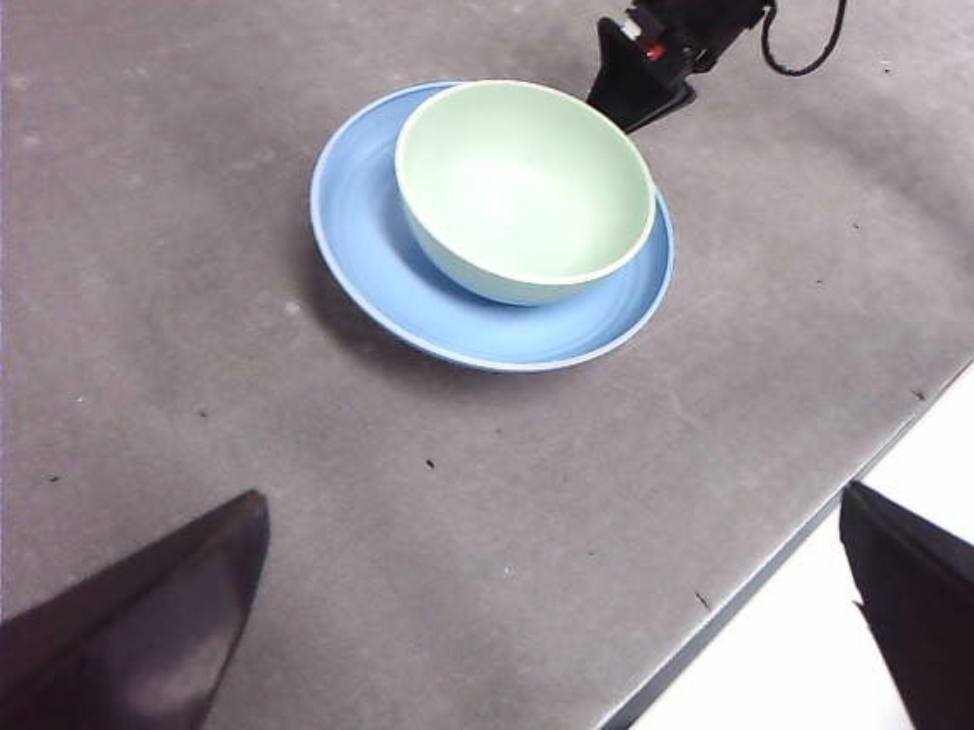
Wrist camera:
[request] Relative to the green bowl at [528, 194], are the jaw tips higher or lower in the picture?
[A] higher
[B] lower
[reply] [B] lower
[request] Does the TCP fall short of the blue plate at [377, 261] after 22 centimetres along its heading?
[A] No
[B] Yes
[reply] [B] Yes
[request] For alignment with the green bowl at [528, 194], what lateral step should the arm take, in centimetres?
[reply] left 2.0 centimetres
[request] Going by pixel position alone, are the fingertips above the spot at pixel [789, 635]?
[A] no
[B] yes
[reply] [B] yes
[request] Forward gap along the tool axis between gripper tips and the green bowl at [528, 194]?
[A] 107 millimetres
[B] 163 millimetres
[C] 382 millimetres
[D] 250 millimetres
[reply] [C] 382 millimetres
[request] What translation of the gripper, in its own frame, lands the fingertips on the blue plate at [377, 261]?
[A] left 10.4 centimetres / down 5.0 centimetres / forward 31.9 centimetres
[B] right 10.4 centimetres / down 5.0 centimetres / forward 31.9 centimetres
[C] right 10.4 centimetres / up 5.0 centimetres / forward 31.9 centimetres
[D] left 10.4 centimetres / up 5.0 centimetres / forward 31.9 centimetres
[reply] [A] left 10.4 centimetres / down 5.0 centimetres / forward 31.9 centimetres
